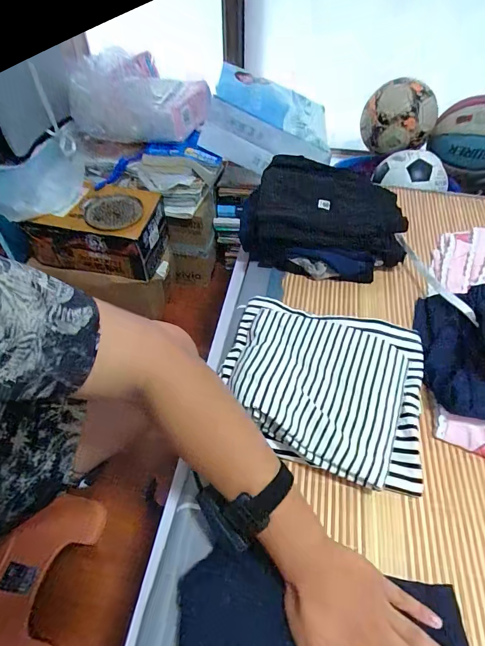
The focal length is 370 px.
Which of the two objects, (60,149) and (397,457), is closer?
(397,457)

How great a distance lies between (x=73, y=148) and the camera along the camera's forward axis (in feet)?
3.21

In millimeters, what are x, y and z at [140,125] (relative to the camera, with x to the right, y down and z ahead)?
(-269, -521, 964)

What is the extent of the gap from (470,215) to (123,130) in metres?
0.89

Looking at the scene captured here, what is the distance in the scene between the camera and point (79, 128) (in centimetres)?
96.4

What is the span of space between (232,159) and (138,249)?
1.293 ft

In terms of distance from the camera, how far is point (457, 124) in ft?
3.15

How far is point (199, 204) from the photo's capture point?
101.1 centimetres

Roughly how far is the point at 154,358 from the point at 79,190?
0.80 meters

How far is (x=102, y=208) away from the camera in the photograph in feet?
3.06

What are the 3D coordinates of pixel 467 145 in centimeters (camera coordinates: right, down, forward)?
(62.1, -49.1, 100.8)

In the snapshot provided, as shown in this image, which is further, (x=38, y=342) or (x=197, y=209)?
(x=197, y=209)

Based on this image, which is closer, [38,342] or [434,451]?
[38,342]

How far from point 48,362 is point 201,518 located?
0.26m

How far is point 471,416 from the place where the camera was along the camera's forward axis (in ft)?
1.51

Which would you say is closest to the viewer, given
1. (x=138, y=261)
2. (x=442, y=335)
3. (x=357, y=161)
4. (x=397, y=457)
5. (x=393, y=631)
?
(x=393, y=631)

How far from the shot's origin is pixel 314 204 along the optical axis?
677 millimetres

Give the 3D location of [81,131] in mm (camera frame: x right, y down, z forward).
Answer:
(-424, -506, 964)

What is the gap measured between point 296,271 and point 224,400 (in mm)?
377

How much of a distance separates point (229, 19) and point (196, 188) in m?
0.62

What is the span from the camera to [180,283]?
1.27 metres

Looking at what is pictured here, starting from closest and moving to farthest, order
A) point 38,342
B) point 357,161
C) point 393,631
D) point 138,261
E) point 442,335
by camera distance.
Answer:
point 38,342, point 393,631, point 442,335, point 138,261, point 357,161

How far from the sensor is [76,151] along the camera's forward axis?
3.238 feet
